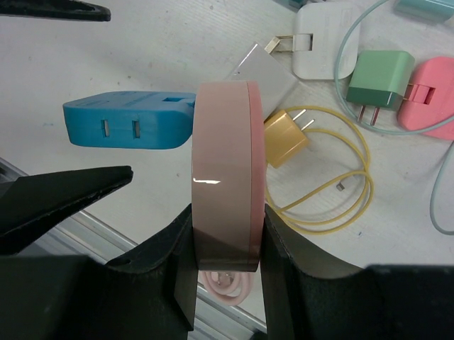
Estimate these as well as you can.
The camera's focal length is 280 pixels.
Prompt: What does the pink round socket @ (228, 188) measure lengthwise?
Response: 82 mm

